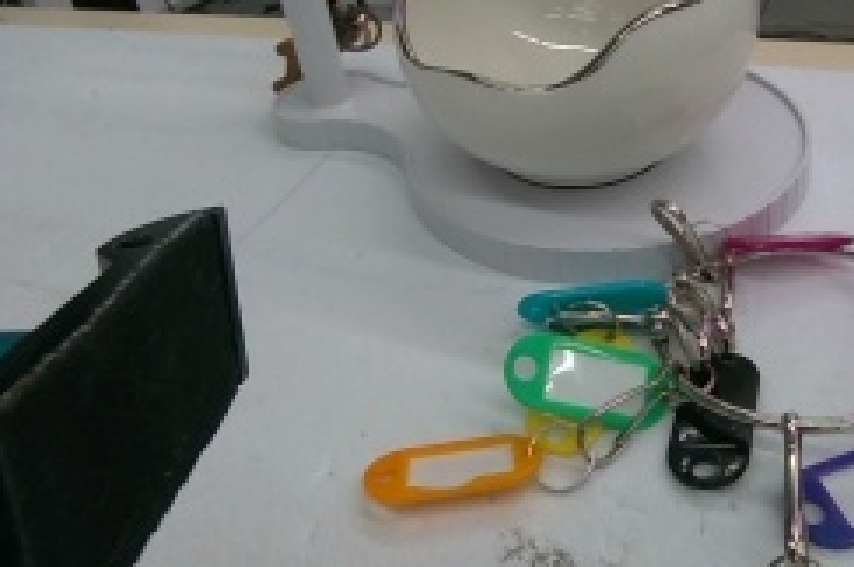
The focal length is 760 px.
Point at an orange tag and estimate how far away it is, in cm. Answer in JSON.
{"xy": [491, 463], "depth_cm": 20.6}
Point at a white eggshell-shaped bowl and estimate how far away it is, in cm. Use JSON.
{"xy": [579, 1], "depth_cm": 32.7}
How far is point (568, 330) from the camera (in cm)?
24.6
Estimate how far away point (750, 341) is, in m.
0.24
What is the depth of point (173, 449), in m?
0.07
